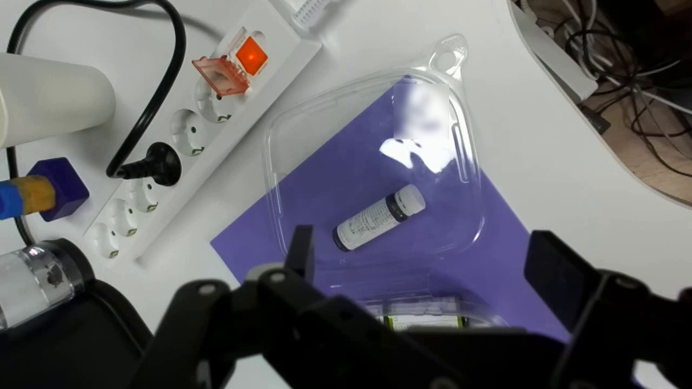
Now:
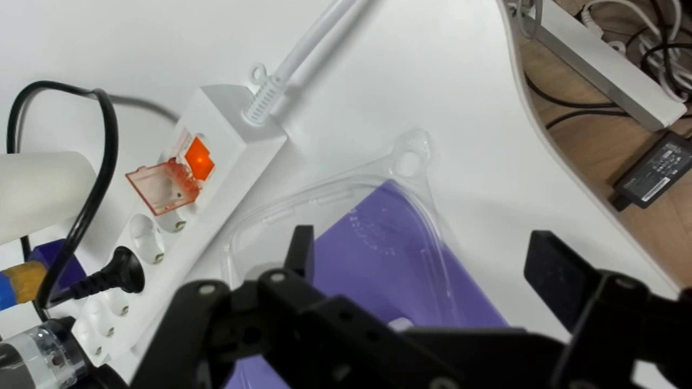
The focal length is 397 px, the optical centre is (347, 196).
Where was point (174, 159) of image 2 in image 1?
[225, 57]
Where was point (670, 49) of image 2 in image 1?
[587, 36]
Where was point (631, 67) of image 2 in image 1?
[558, 49]
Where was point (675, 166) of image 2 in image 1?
hidden
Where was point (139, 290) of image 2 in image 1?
[173, 183]
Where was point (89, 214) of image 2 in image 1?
[168, 88]
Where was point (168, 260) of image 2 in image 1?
[209, 149]
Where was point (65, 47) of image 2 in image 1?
out of view
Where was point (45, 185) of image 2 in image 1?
[72, 90]
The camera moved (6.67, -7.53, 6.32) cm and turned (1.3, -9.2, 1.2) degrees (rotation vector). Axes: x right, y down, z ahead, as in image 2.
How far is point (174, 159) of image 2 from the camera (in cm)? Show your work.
Match in image 1: (225, 57)
Lens distortion: small
Without the rotation = (225, 57) rotated by (-1.3, 9.2, -1.2) degrees = (290, 74)
Disparity in x = 290 - 174 = 116 px
Pixels from centre = 290 - 347 = -57 px
Depth = (focal length × move right - pixels from centre × move ahead) / disparity = (397 × 6.67 - (-57) × 6.32) / 116 = (2647.99 - (-360.24)) / 116 = 3008.23 / 116 = 25.9 cm
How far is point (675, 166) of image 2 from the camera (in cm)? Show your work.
Match in image 1: hidden, so can't triangulate
Depth ≈ 72.3 cm
